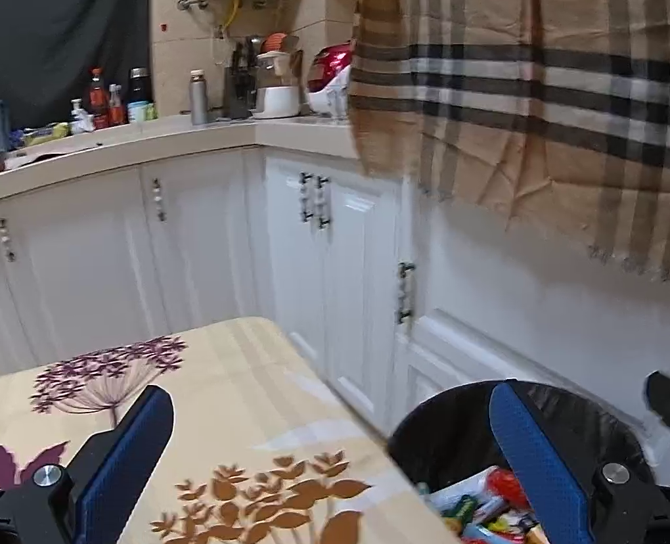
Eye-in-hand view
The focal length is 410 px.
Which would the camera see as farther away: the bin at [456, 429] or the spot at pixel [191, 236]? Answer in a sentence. The spot at pixel [191, 236] is the farther one.
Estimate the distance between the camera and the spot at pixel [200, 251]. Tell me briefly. Roughly 112.3 centimetres from the viewpoint.
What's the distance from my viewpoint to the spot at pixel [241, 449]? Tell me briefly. Around 26.3 centimetres.
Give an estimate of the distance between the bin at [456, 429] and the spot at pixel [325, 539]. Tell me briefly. approx 27.5 centimetres
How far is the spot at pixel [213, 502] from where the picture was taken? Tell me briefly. About 21.8 centimetres.
